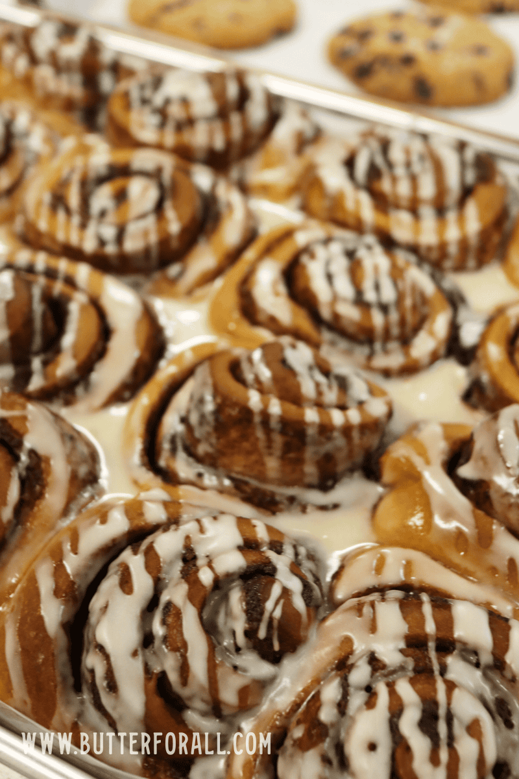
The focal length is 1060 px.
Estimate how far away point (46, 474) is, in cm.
36.4
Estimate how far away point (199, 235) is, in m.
0.453
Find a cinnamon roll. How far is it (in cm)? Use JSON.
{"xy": [254, 424], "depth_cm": 36.4}
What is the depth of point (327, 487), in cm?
38.2
